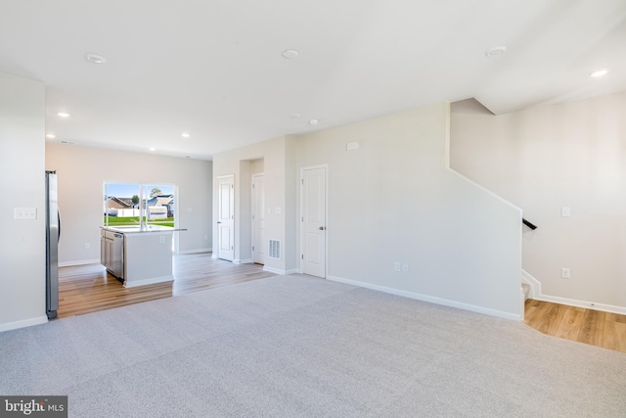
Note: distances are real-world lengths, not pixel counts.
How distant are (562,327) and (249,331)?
11.5 feet

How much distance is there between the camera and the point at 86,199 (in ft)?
23.0

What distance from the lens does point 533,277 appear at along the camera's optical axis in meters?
4.34

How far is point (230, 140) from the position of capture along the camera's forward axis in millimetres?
6352

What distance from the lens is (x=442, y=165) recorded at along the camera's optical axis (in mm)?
4031

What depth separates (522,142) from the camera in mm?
4340

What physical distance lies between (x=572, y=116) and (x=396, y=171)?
7.95 feet

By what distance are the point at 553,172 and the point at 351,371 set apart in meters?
4.01

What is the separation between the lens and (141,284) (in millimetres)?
5078

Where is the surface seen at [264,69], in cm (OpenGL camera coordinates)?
(-50, 146, -304)

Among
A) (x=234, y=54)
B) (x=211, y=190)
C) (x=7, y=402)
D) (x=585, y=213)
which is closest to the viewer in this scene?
(x=7, y=402)

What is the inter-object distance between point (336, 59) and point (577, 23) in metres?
1.92

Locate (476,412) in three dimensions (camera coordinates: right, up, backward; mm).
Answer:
(1061, -1318, -1887)

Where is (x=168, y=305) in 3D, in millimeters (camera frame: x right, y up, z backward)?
(-1973, -1324, -3982)

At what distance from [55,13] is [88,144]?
18.3 ft

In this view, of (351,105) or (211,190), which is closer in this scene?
(351,105)

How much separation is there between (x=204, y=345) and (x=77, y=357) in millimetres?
1064

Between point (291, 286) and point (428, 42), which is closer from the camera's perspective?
point (428, 42)

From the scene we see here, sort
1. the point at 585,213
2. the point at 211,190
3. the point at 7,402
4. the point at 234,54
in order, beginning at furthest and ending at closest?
the point at 211,190, the point at 585,213, the point at 234,54, the point at 7,402

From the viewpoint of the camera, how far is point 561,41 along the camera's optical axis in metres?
2.52

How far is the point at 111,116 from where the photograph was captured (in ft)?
15.2

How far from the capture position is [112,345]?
2822 mm

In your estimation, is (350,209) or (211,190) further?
(211,190)
